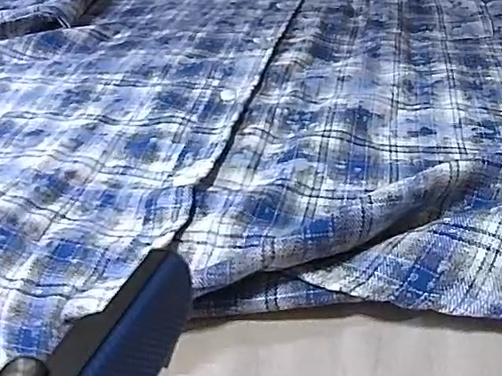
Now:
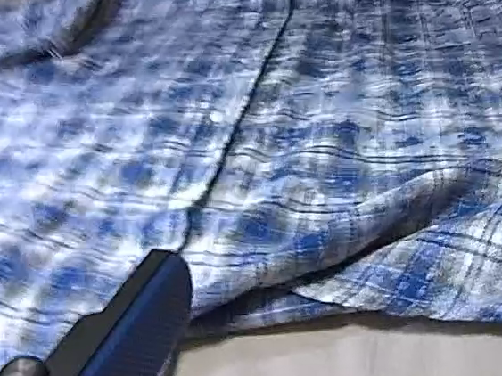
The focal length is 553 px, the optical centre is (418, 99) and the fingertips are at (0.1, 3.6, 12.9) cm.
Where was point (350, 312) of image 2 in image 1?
[357, 301]
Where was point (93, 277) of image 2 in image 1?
[91, 251]
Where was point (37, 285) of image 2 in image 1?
[33, 256]
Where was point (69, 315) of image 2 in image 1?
[64, 289]
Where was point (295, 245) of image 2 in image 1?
[303, 230]
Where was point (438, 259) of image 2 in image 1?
[450, 252]
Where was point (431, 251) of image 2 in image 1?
[442, 244]
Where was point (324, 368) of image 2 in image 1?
[327, 358]
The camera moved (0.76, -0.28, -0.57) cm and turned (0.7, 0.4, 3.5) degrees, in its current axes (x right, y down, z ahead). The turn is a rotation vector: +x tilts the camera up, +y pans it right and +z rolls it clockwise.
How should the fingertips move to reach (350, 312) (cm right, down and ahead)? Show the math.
Same point in image 1: (357, 301)
Lens distortion: noticeable, but triangulation still works here
Without the rotation = (357, 301) rotated by (-0.7, -0.4, -3.5) degrees = (366, 312)
Disparity in x = 366 − 350 = 16 px
Pixels from centre = 366 − 418 = -52 px
Depth = (focal length × move right − pixels from centre × move ahead) / disparity = (553 × 0.76 − (-52) × (-0.57)) / 16 = (420.28 − 29.64) / 16 = 390.64 / 16 = 24.4 cm
Right of the camera ≈ -3.2 cm
Down from the camera ≈ 10.0 cm
From the fingertips = (right, down, depth) − fingertips = (-3.2, 10.0, 24.4) − (0.1, 3.6, 12.9) = (-3.3, 6.4, 11.5) cm
If I closed now, would that point be between the fingertips? no
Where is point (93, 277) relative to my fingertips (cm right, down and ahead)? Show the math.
Same point in image 1: (91, 251)
Lens distortion: too large to triangulate
Depth by eye ≈ 23.5 cm
Right of the camera ≈ -16.6 cm
Down from the camera ≈ 9.1 cm
From the fingertips = (right, down, depth) − fingertips = (-16.6, 9.1, 23.5) − (0.1, 3.6, 12.9) = (-16.7, 5.5, 10.6) cm
If I closed now, would that point be between the fingertips? no
